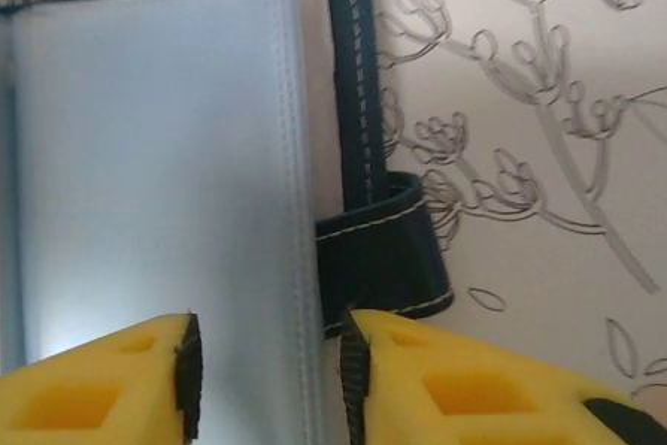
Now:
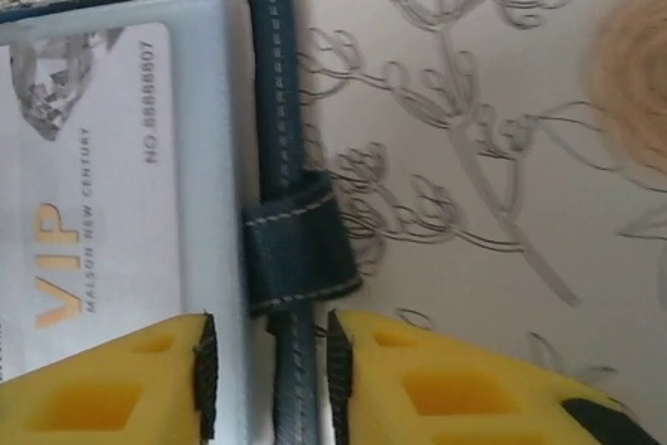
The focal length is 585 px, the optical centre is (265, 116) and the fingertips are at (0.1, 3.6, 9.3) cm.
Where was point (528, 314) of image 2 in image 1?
[606, 299]
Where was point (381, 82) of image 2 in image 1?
[468, 51]
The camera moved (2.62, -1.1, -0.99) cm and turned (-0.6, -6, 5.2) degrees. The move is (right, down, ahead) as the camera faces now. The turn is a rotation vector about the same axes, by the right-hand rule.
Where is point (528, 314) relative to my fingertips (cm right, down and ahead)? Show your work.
In image 1: (606, 299)
Lens distortion: small
With the camera's turn undone = (606, 299) rotated by (0.6, 6, -5.2) degrees = (709, 269)
Parallax in x = 709 - 528 = 181 px
Pixels from centre = 709 - 265 = 444 px
Depth = (focal length * move right - pixels from centre * move ahead) / parallax = (585 * 2.62 - 444 * (-0.99)) / 181 = (1532.7 - (-439.56)) / 181 = 1972.26 / 181 = 10.9 cm
Right of the camera = (x - centre x) * depth / focal length = (528 - 265) * 10.9 / 585 = 4.9 cm
Down from the camera = (y - centre y) * depth / focal length = (314 - 116) * 10.9 / 585 = 3.7 cm
From the fingertips = (right, down, depth) - fingertips = (4.9, 3.7, 10.9) - (0.1, 3.6, 9.3) = (4.8, 0.1, 1.6) cm
Between the fingers? maybe
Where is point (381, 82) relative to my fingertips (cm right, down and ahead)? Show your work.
In image 1: (468, 51)
Lens distortion: small
With the camera's turn undone = (468, 51) rotated by (0.6, 6, -5.2) degrees = (532, 20)
Parallax in x = 532 - 381 = 151 px
Pixels from centre = 532 - 265 = 267 px
Depth = (focal length * move right - pixels from centre * move ahead) / parallax = (585 * 2.62 - 267 * (-0.99)) / 151 = (1532.7 - (-264.33)) / 151 = 1797.03 / 151 = 11.9 cm
Right of the camera = (x - centre x) * depth / focal length = (381 - 265) * 11.9 / 585 = 2.4 cm
Down from the camera = (y - centre y) * depth / focal length = (82 - 116) * 11.9 / 585 = -0.7 cm
From the fingertips = (right, down, depth) - fingertips = (2.4, -0.7, 11.9) - (0.1, 3.6, 9.3) = (2.3, -4.3, 2.6) cm
Between the fingers? no
